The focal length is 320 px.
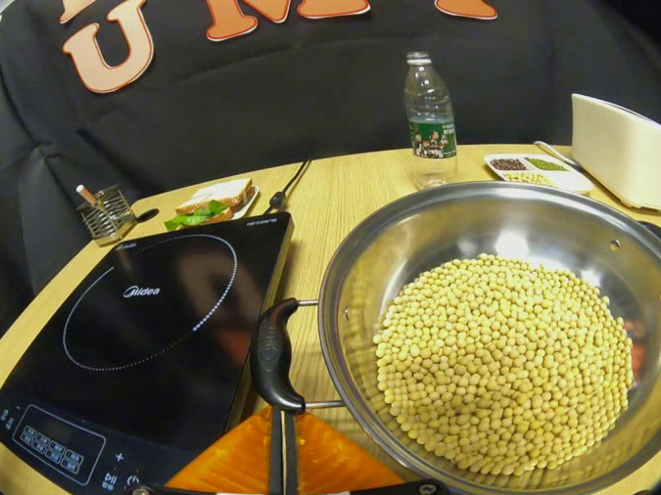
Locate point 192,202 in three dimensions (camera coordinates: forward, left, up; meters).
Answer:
(0.415, 0.194, 0.076)

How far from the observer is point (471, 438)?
127 mm

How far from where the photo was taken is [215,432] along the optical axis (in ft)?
0.414

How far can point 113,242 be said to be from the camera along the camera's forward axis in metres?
0.459

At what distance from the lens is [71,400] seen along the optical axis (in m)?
0.137

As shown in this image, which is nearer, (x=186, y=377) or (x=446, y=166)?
(x=186, y=377)

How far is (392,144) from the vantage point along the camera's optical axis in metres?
0.667

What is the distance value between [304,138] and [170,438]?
0.671 m

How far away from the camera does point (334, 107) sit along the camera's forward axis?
62.1 centimetres

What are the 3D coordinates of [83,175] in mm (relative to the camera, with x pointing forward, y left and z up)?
(665, 680, 256)

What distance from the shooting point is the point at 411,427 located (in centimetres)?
13.9

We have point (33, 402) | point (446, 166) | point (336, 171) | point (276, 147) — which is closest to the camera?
point (33, 402)

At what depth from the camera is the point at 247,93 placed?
0.597 metres

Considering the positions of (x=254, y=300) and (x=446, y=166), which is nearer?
(x=254, y=300)

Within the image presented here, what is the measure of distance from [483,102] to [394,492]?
0.762 meters

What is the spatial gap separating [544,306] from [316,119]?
604mm

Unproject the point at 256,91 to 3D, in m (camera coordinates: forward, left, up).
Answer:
(0.594, 0.145, 0.391)

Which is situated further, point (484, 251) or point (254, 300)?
point (484, 251)

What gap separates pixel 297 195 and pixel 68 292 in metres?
0.400

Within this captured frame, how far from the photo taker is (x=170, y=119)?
620 millimetres

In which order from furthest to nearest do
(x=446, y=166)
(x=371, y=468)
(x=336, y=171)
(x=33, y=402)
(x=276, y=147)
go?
1. (x=276, y=147)
2. (x=336, y=171)
3. (x=446, y=166)
4. (x=33, y=402)
5. (x=371, y=468)

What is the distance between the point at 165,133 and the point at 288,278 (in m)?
0.600

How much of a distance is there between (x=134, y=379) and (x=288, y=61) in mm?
678
